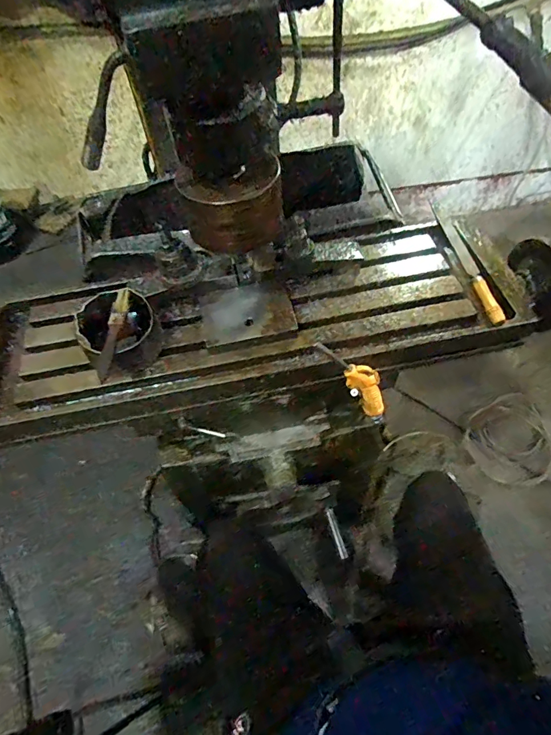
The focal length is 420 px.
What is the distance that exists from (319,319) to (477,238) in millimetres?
320

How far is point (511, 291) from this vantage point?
0.632 metres

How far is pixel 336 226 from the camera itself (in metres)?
0.697

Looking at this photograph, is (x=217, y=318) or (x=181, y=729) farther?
(x=181, y=729)

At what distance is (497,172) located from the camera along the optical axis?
6.356 ft

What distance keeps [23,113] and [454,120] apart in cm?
164.3

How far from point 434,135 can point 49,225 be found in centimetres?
155.6

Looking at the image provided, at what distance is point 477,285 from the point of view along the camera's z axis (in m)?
0.616

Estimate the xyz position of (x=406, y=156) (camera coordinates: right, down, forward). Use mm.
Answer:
(556, -897, 1787)

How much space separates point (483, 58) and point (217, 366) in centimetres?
167.1

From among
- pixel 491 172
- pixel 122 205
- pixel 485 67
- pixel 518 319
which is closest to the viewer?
pixel 518 319

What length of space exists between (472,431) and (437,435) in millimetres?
125

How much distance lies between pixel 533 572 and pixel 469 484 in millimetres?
251

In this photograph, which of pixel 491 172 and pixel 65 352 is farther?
pixel 491 172

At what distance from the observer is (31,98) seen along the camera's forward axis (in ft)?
4.641

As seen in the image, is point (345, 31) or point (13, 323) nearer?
point (13, 323)

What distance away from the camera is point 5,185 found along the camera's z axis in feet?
5.268

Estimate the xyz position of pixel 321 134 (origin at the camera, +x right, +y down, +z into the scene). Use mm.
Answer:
(182, -924, 1670)

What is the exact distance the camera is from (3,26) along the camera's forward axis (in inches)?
49.20

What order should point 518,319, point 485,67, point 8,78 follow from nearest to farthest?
point 518,319 → point 8,78 → point 485,67

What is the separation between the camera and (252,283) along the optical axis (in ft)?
2.056

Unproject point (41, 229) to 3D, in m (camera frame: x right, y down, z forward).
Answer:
(-0.816, -0.483, 1.471)

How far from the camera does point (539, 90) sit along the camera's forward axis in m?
0.306
